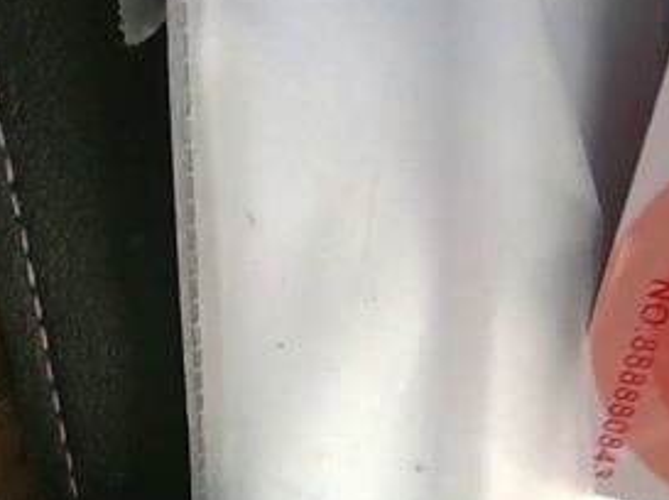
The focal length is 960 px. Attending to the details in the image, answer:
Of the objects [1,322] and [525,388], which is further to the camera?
[525,388]

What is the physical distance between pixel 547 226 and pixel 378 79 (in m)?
0.028

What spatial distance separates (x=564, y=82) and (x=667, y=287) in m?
0.025

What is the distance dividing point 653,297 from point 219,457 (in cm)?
5.1

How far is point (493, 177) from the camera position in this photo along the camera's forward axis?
97 millimetres

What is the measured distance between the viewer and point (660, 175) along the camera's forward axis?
102mm

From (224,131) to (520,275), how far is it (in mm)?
39

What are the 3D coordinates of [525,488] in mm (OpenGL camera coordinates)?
(21, -27, -112)

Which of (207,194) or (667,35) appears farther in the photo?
(667,35)

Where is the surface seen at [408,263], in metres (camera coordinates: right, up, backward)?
(0.007, -0.001, -0.093)

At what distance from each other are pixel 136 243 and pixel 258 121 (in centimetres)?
1.6

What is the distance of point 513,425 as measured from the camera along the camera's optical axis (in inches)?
4.23

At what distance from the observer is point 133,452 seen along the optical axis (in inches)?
3.53

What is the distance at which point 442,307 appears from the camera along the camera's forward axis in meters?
0.097

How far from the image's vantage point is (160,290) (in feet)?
0.288

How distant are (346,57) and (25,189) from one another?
0.096 ft

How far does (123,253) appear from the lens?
0.085 m

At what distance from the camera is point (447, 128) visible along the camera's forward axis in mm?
92

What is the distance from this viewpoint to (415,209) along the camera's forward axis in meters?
0.092

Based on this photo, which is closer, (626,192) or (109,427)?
(109,427)

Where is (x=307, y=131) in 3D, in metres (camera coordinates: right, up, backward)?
(-0.002, 0.010, -0.083)
